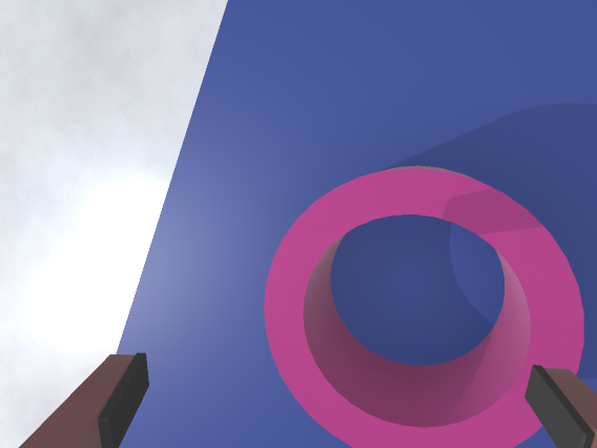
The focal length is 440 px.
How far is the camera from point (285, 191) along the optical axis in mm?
207

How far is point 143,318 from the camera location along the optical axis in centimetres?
24.0

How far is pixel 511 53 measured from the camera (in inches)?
6.78

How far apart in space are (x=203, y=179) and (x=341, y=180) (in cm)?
6.9

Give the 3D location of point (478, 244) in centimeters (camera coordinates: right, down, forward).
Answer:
(7.7, 0.9, 18.6)

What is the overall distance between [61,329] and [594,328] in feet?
0.891

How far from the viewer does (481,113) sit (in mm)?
178

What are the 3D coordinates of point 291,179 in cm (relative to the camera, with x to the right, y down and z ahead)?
(-0.3, -2.1, 20.5)

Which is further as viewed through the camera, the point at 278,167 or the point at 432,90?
the point at 278,167

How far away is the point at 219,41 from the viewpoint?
20.5 centimetres

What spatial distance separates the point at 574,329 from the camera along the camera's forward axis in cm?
13.6

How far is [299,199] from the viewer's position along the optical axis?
0.674 feet

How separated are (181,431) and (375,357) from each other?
12.0cm

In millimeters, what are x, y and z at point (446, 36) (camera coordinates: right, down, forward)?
(61, -77, 178)

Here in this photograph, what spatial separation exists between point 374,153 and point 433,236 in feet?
0.146

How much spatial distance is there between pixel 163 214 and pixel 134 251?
0.094 ft

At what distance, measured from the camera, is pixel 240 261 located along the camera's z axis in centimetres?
21.9

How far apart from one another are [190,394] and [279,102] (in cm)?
16.0

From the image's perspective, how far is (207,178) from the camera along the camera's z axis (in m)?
0.217
